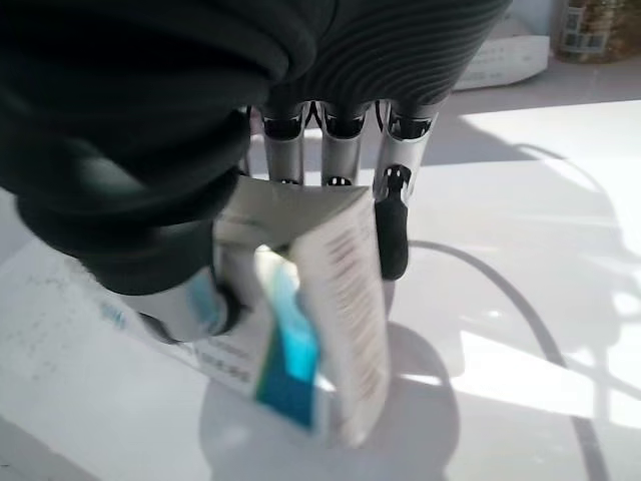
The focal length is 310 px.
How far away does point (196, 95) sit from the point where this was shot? ~0.048 m
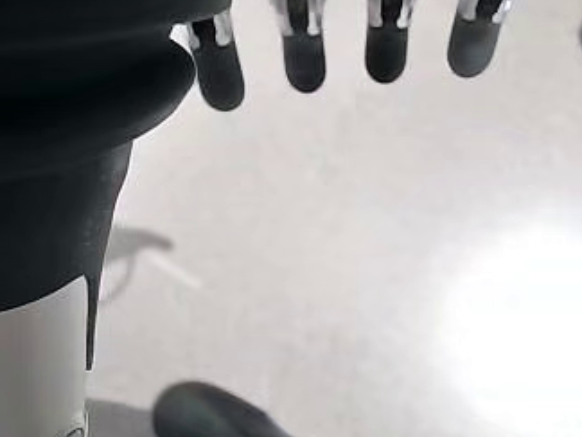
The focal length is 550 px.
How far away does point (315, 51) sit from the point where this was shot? ~0.140 m
